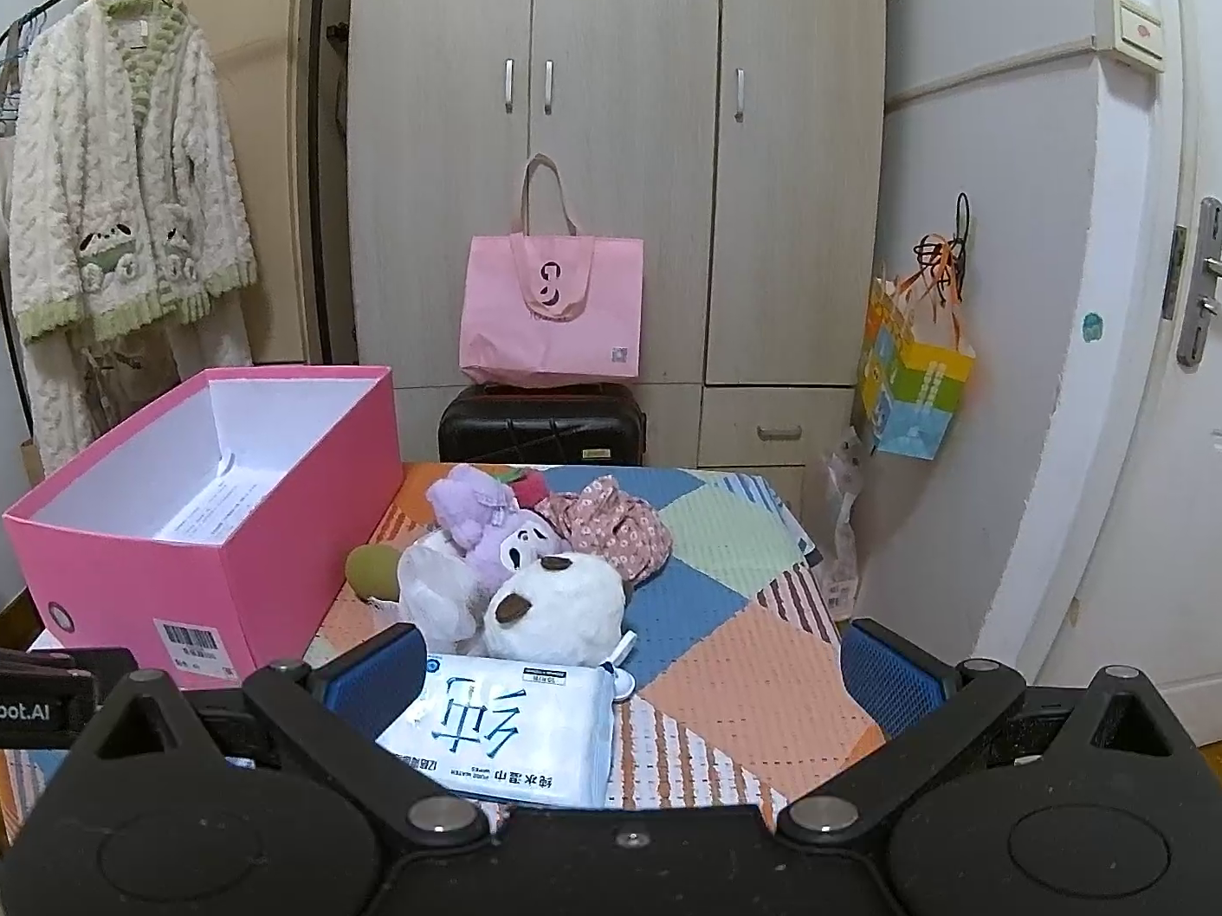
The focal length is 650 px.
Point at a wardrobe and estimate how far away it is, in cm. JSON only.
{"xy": [687, 43], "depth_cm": 99.9}
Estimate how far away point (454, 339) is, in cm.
121.6
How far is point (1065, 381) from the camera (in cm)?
65.8
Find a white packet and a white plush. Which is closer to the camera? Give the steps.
White packet: pixel (504, 731), depth ~ 29.4 cm
White plush: pixel (557, 609), depth ~ 33.3 cm
Comparison: 29.4 < 33.3
Closer: white packet
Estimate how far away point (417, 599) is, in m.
0.338
